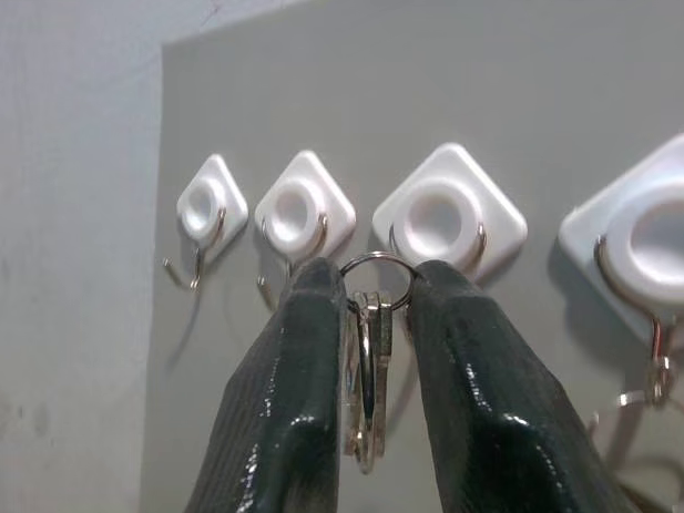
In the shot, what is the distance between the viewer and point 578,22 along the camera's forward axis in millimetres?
117

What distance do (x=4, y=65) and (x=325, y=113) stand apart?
400mm

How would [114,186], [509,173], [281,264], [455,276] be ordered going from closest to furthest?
[455,276], [509,173], [281,264], [114,186]

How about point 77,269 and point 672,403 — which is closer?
point 672,403

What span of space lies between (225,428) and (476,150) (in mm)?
106

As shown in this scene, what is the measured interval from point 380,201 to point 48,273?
12.17 inches

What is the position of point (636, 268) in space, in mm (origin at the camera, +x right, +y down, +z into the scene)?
(70, 3, 105)

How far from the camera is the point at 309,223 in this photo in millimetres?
167

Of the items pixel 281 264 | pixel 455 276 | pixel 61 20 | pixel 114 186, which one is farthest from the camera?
pixel 61 20

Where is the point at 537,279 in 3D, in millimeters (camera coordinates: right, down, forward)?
(54, 6, 122)

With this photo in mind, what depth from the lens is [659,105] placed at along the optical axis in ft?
0.344

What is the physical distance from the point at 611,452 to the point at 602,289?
0.134 feet

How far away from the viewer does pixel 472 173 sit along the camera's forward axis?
129 millimetres

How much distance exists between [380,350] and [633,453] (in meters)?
0.066

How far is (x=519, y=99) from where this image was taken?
12.5 cm

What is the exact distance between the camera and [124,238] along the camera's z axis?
0.880 ft

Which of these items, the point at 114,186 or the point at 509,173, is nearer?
the point at 509,173

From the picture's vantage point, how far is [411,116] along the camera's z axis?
5.76 inches

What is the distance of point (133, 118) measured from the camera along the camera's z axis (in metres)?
0.262

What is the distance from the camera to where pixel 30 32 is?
366 mm

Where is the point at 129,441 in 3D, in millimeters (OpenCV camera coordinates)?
(-126, 110, 266)

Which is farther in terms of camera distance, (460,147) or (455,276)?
(460,147)

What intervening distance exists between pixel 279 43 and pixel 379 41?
0.169 feet
